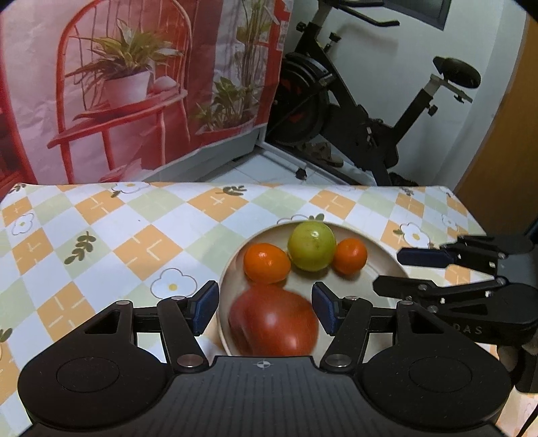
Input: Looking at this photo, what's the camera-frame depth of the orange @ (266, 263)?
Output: It's 21.4 centimeters away.
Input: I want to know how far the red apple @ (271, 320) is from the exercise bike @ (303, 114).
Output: Straight line: 118.1 centimeters.
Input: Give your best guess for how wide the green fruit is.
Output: My estimate is 4.6 centimeters.
